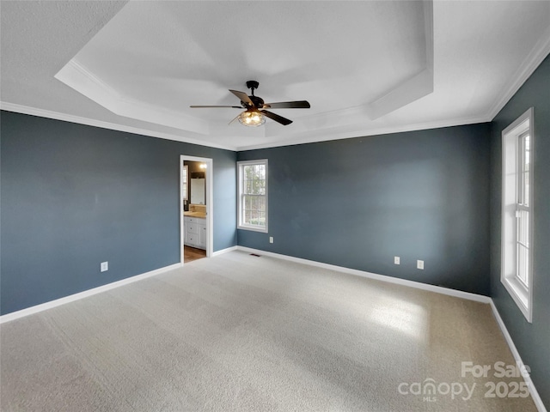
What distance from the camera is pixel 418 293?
11.1 feet

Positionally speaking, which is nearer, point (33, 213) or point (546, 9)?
point (546, 9)

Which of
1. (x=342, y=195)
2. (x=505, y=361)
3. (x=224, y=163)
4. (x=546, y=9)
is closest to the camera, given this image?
(x=546, y=9)

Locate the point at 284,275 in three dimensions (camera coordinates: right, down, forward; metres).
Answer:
(0.15, 1.20, 4.10)

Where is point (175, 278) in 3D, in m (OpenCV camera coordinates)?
(-1.64, 1.20, 3.96)

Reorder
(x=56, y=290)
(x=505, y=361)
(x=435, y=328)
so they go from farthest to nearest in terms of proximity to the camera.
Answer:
1. (x=56, y=290)
2. (x=435, y=328)
3. (x=505, y=361)

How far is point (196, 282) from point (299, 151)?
3037 millimetres

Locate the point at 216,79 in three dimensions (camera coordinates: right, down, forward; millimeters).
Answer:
(-612, -1319, 2482)

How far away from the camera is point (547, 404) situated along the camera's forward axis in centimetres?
149

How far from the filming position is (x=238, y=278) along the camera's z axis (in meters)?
3.96

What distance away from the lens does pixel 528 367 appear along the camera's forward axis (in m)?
1.83

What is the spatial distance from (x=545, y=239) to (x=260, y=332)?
2401 millimetres

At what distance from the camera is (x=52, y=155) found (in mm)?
2979

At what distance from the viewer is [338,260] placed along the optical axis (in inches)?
171

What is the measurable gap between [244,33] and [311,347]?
2724 millimetres

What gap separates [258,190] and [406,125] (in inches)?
125

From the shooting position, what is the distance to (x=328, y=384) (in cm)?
182

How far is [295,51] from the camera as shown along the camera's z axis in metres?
2.02

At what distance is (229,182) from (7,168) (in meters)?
3.46

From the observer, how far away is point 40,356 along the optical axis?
2107 millimetres

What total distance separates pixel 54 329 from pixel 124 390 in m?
1.45

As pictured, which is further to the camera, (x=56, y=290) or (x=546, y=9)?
(x=56, y=290)
